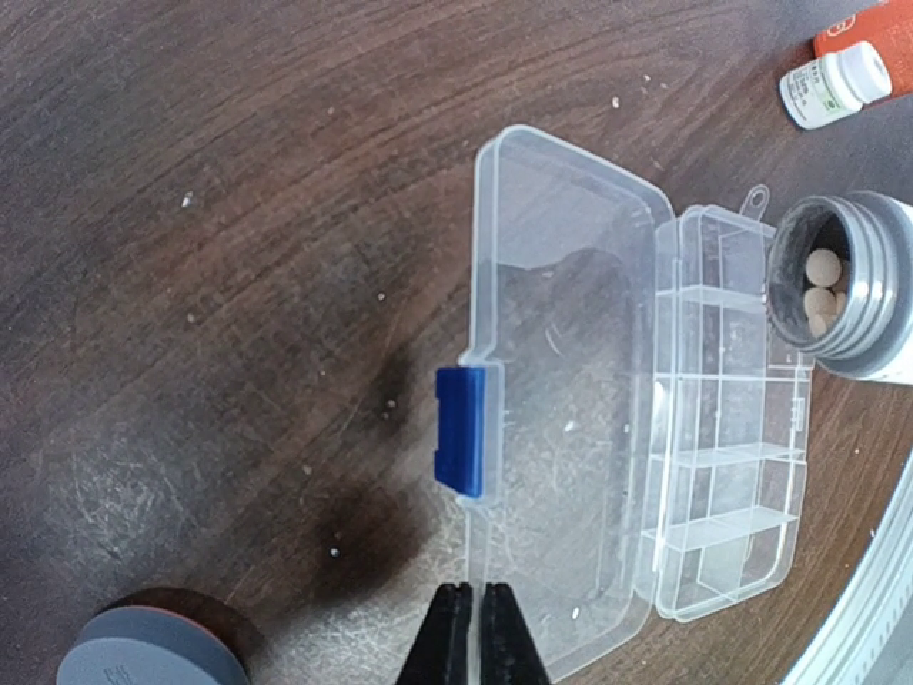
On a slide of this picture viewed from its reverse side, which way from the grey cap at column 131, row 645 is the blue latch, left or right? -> left
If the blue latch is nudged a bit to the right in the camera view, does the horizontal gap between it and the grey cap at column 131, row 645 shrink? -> no
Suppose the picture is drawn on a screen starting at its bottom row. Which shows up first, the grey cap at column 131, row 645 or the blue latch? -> the grey cap
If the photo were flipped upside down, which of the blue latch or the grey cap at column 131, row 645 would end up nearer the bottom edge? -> the blue latch
